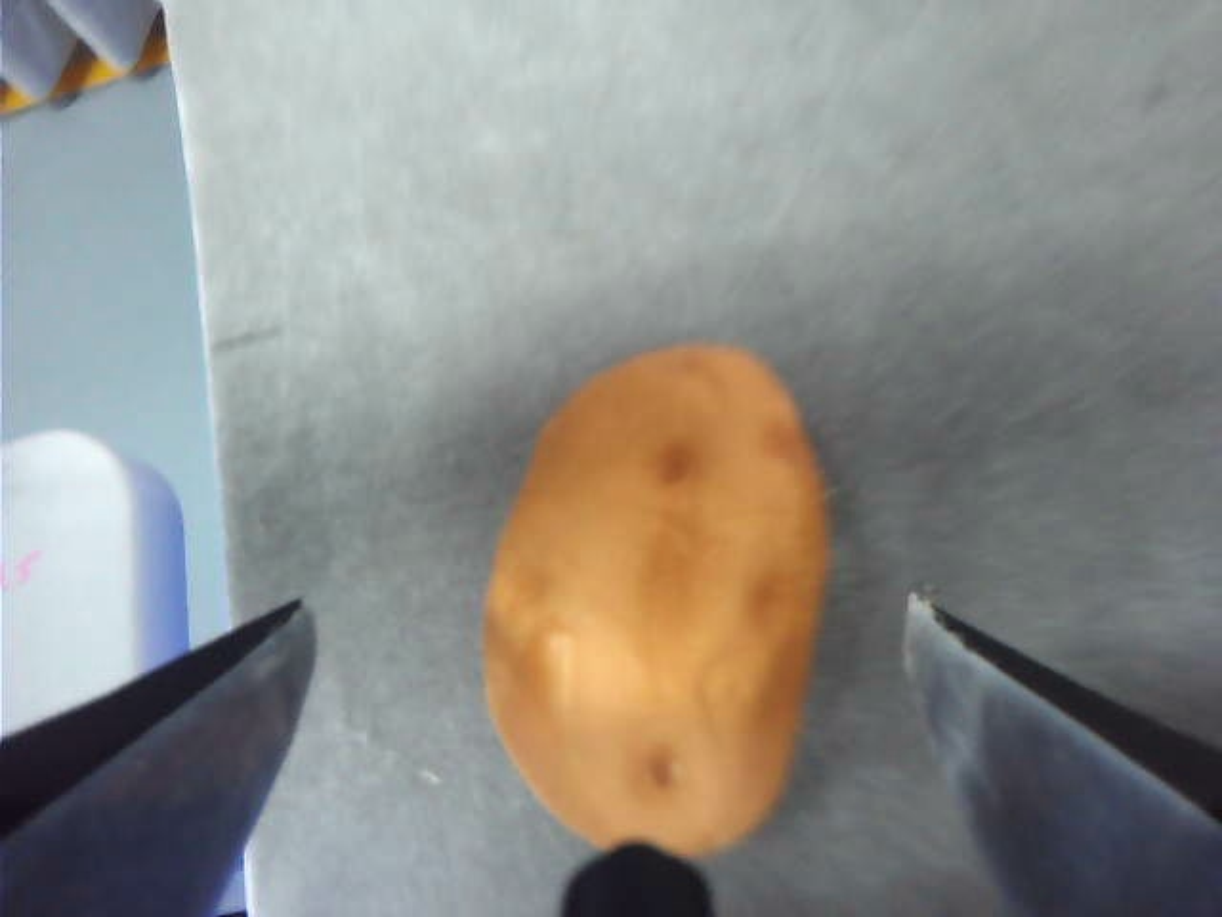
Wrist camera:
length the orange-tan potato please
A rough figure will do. 94 mm
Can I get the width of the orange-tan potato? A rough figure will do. 61 mm
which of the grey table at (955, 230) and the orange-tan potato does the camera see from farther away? the grey table
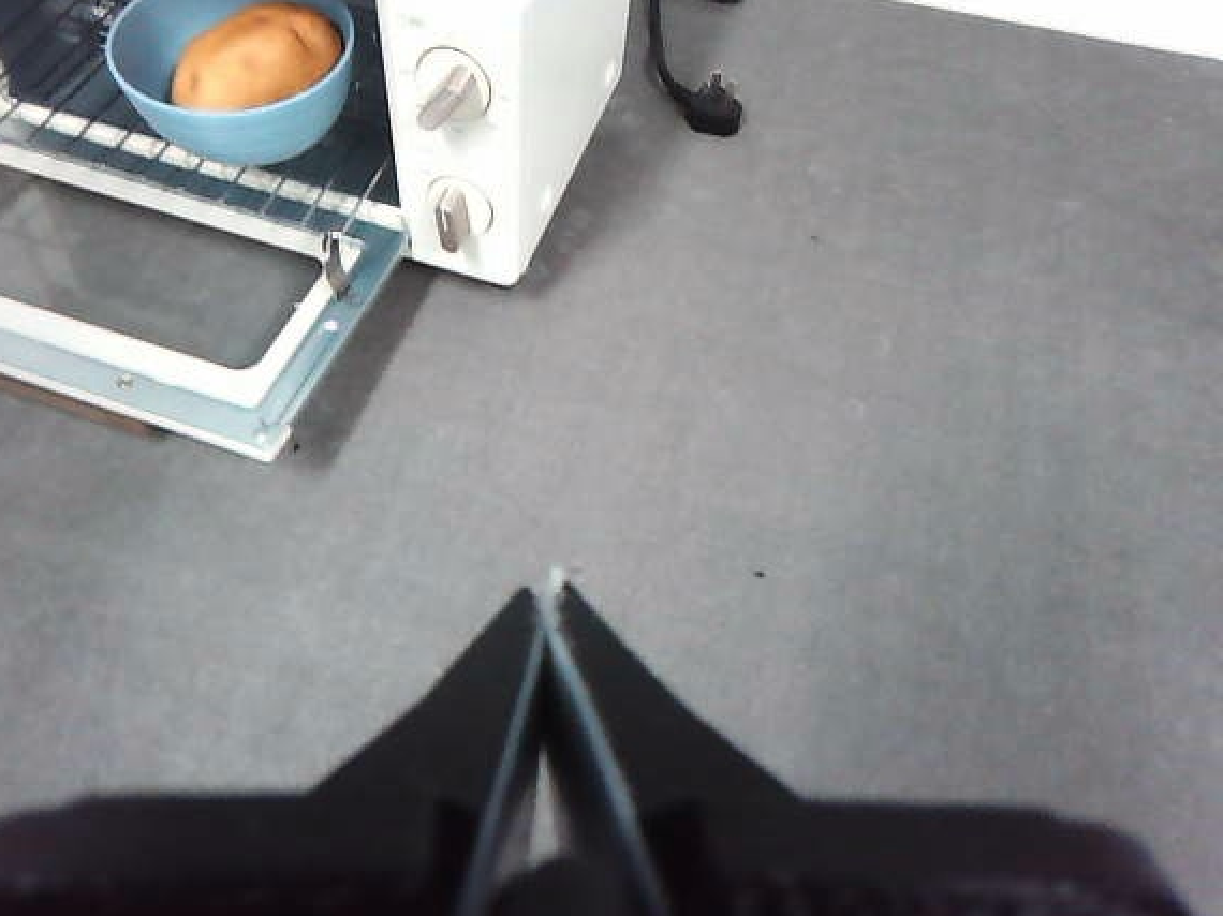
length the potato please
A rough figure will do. 85 mm
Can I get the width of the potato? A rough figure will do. 50 mm
